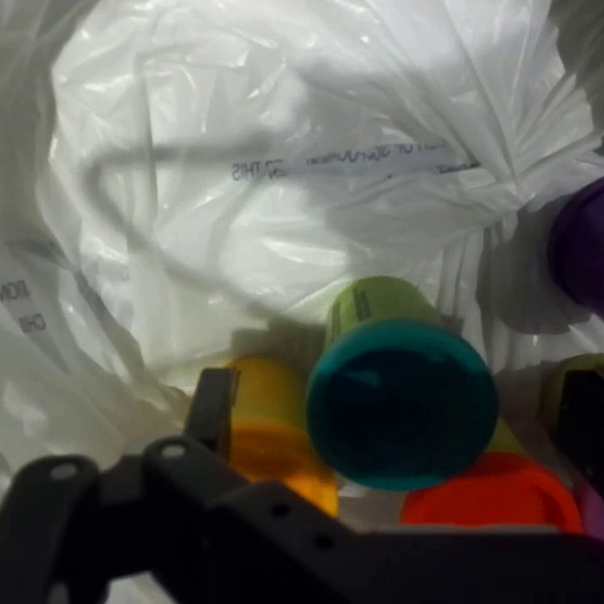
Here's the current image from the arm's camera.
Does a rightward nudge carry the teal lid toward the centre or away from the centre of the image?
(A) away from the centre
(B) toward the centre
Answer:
A
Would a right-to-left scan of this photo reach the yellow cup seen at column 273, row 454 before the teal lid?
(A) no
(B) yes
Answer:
A
